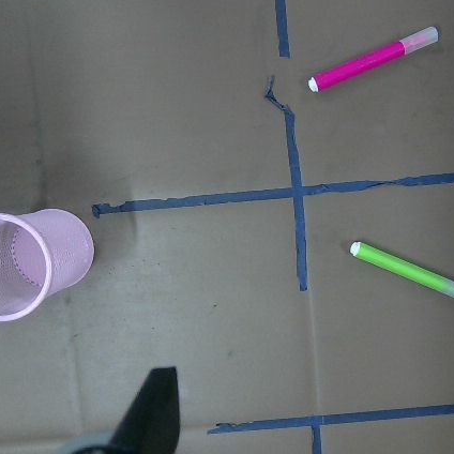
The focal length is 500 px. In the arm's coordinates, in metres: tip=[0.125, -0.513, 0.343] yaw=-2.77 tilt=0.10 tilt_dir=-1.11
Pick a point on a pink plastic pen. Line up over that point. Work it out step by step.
Pink plastic pen: at (427, 36)
Where the gripper would land: (306, 254)
Offset right in the image: about 0.123 m
Offset up in the image: about 0.214 m
Image right, in the arm's axes = (cos(yaw), sin(yaw)) = (cos(-2.77), sin(-2.77)) = (-0.932, -0.363)
Image up, in the arm's axes = (-sin(yaw), cos(yaw)) = (0.363, -0.932)
Move = offset right * image right + offset up * image up = 0.123 * (-0.932, -0.363) + 0.214 * (0.363, -0.932) = (-0.037, -0.244) m
Goal = tip + move = (0.125, -0.513) + (-0.037, -0.244) = (0.088, -0.757) m
Length of the move = sqrt((-0.037)^2 + (-0.244)^2) = 0.247 m
Lined up to begin with (within 0.02 m)? 0.247 >= 0.02, so no
